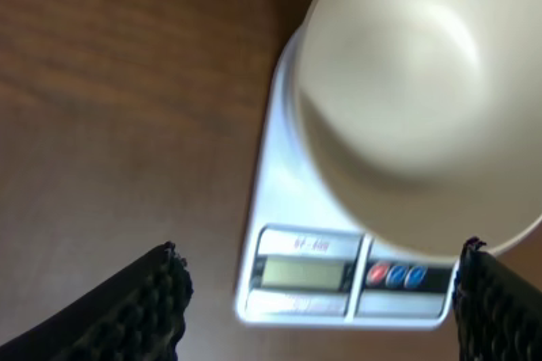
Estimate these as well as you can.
For a viewer looking at a mirror reflection of this photo, which item sits on the right-hand side, the display or the red button seen at <378, 270>?
(A) the display
(B) the red button
=> (A)
If the image were spun a whole turn in its own plane, would the red button seen at <378, 270> lie to the left or right of the display?
(A) left
(B) right
=> (B)
To move the white bowl seen at <440, 78> toward the frame edge it is already nearest, should the wrist yaw right or left?
(A) left
(B) right
=> (A)
